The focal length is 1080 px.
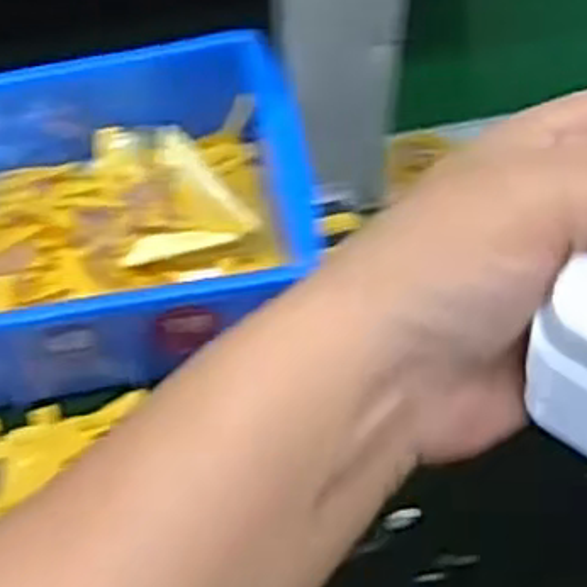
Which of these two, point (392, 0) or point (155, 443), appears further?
point (392, 0)

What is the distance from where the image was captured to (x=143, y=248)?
0.435m

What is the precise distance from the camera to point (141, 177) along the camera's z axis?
482 millimetres

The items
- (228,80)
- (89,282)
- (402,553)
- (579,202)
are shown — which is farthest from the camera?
(228,80)

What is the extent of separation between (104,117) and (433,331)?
0.286 meters

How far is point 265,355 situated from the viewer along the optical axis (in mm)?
247

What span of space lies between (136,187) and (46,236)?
0.051 m

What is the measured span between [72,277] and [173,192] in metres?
0.059

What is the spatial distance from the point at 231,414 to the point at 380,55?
0.220 meters

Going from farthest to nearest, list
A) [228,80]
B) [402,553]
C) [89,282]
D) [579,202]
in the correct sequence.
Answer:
[228,80] → [89,282] → [402,553] → [579,202]

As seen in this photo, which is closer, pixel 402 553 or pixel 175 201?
pixel 402 553

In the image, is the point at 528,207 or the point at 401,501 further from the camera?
the point at 401,501

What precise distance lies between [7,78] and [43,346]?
13.6cm

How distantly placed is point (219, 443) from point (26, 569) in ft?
0.169

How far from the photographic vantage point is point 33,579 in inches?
9.21

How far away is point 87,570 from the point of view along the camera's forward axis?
0.233 meters

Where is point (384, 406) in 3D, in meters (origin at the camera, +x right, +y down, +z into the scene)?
(0.021, 0.026, 0.245)

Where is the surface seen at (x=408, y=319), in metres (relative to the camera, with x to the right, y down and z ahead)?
(0.025, 0.006, 0.240)

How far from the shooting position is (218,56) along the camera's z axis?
1.559 ft

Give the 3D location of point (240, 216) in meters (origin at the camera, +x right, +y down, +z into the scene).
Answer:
(-0.022, -0.032, 0.444)

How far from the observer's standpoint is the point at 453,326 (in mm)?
238

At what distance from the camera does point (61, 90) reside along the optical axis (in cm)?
47.9

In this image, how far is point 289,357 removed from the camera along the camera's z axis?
0.245 m
